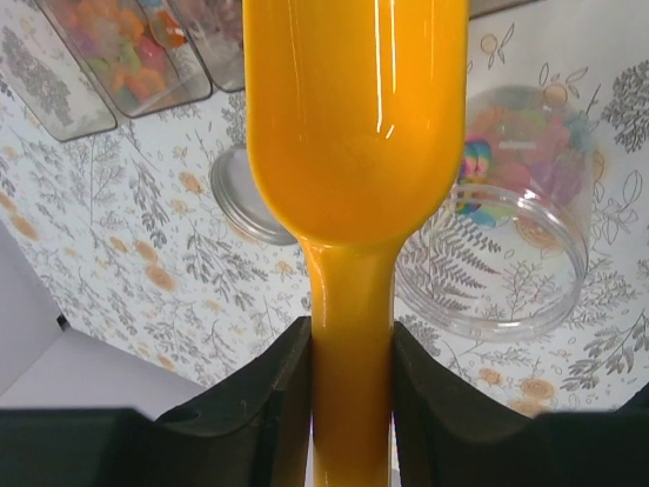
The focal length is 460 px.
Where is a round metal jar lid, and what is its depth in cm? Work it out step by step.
Location: (234, 188)
Opposite edges: (220, 156), (268, 242)
Apparent size = √((268 - 220)² + (242 - 156)²) = 98 px
Actual size ≈ 7.9 cm
Depth = focal length × actual size / apparent size = 460 × 7.9 / 98 = 37.1 cm
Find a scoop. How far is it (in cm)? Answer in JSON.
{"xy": [356, 64], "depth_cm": 11.3}
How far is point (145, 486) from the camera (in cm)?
3.6
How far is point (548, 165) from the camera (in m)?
0.220
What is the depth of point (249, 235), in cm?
39.3
